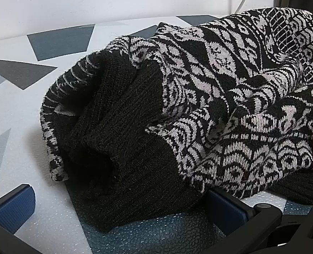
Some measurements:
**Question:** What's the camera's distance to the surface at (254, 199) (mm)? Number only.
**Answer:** 163

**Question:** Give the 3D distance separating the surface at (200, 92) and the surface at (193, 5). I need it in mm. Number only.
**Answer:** 370

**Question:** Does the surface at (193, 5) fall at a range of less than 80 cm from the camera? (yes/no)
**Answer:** yes

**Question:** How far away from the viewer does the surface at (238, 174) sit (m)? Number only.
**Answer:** 0.149

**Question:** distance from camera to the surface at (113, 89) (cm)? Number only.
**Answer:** 12.8

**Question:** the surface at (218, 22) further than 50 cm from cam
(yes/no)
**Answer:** no

